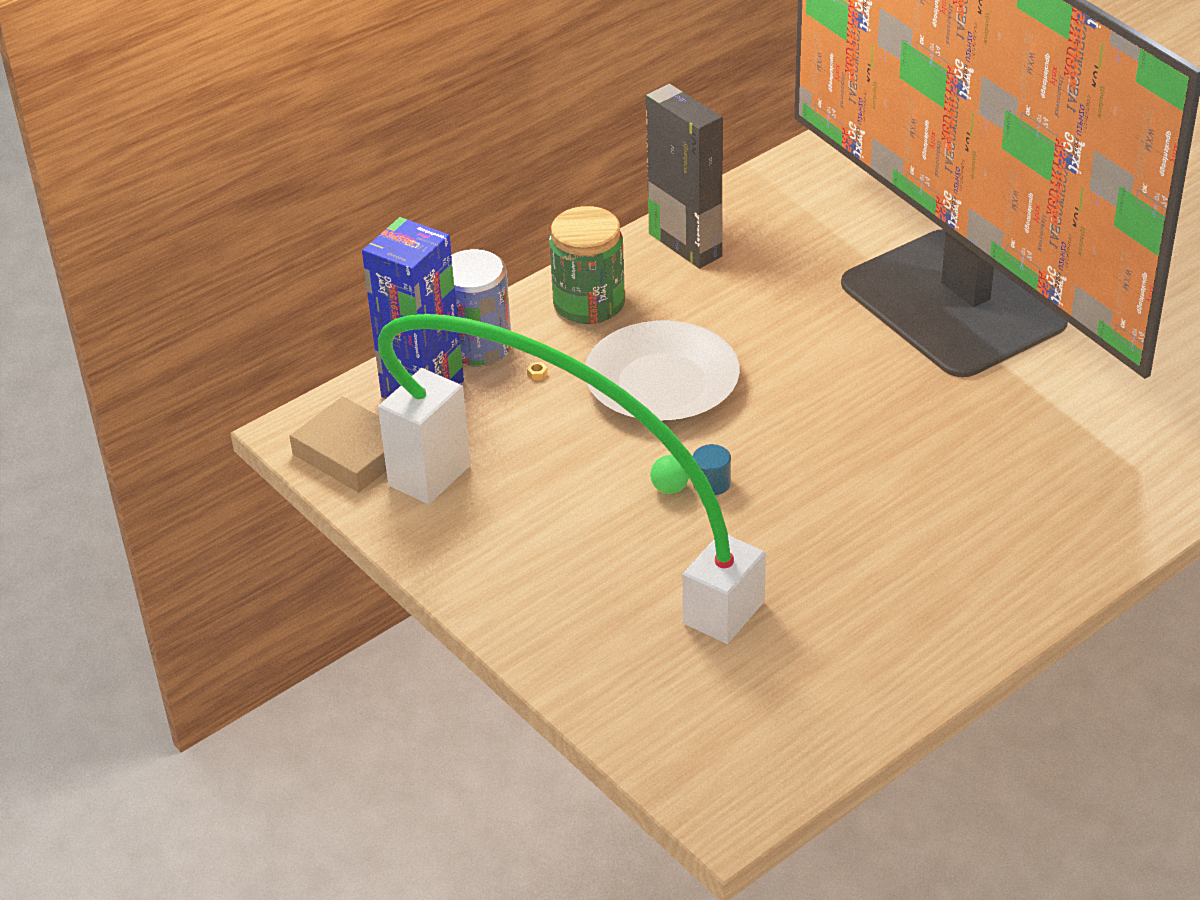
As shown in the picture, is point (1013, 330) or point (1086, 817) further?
point (1086, 817)

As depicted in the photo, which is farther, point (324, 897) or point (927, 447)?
point (324, 897)

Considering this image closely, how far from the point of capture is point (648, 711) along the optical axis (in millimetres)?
2030

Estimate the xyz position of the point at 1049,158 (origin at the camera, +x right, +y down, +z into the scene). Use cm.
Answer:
(45.0, -29.2, 220.2)

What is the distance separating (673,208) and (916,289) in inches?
11.42

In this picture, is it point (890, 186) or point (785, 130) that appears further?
point (785, 130)

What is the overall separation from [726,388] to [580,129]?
2.415 feet

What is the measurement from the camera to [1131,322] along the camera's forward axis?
7.200ft

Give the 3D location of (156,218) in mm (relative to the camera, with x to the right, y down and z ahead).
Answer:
(-516, -269, 2560)

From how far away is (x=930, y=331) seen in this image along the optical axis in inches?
94.88

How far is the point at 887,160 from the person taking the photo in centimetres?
244.9

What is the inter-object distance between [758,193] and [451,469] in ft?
1.976

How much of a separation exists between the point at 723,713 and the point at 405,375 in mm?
459

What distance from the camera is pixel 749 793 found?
1955mm

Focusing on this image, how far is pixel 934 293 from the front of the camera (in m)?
2.459

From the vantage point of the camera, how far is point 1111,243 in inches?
85.51

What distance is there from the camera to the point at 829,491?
2241 mm
